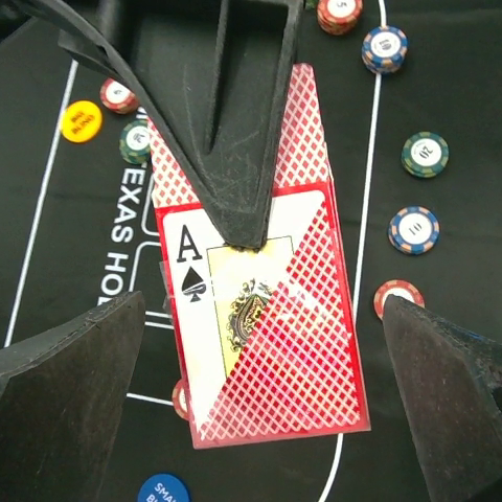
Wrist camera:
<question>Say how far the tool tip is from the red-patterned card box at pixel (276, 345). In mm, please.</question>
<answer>16 millimetres</answer>
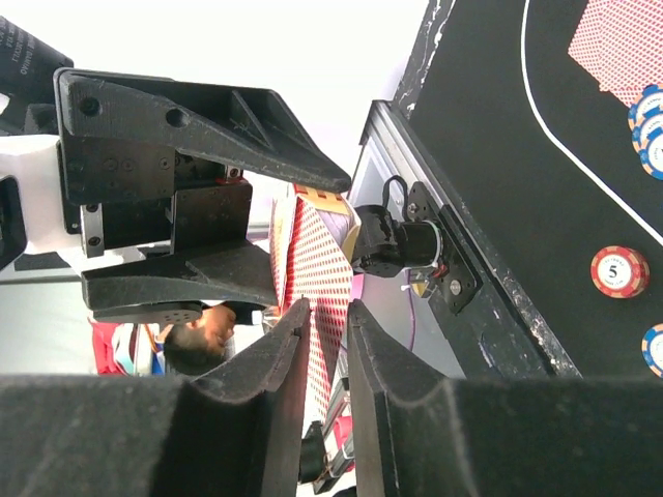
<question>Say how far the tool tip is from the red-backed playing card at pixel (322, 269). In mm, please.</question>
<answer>16 millimetres</answer>
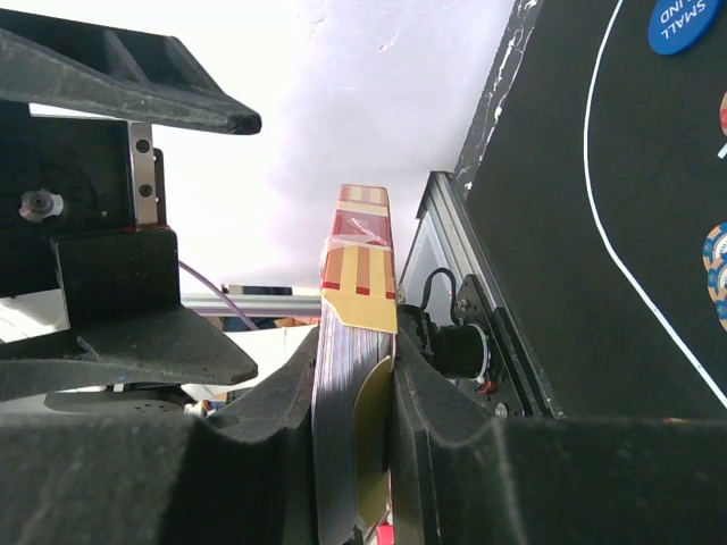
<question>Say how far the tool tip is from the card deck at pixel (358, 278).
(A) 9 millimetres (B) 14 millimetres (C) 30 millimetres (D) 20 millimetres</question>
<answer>(C) 30 millimetres</answer>
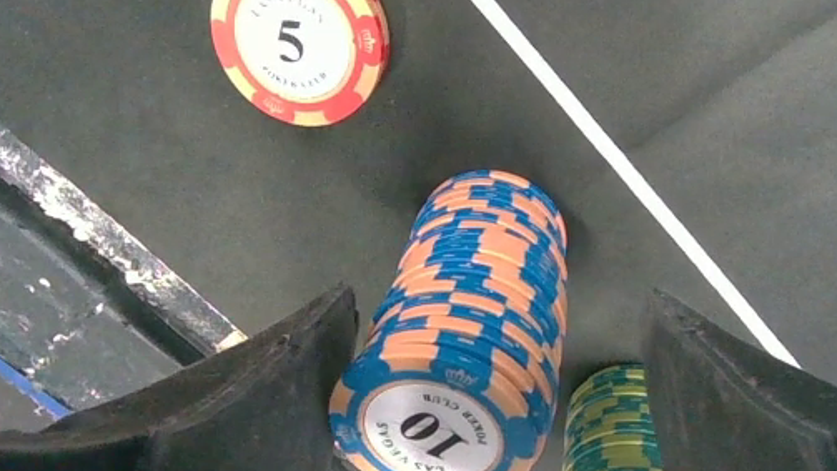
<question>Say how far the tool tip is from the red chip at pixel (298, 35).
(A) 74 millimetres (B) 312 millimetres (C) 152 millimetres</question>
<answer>(A) 74 millimetres</answer>
